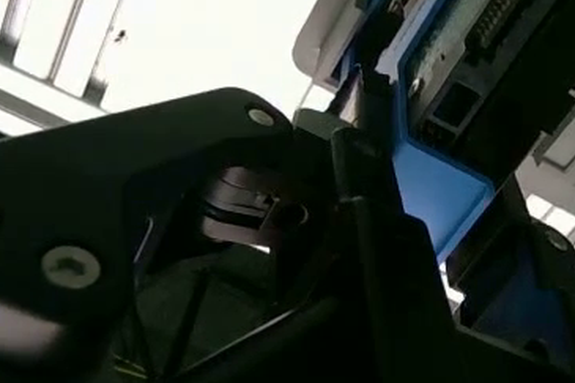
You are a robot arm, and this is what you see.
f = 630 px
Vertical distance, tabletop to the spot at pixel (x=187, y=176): 182 millimeters
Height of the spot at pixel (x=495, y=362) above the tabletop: 198 millimeters
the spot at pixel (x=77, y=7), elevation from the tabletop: 0 millimeters
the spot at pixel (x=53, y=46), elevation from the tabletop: 0 millimeters
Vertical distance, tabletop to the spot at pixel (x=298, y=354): 207 millimeters
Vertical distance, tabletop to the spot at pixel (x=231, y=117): 168 millimeters
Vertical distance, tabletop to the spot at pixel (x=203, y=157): 179 millimeters
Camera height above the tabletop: 259 millimeters
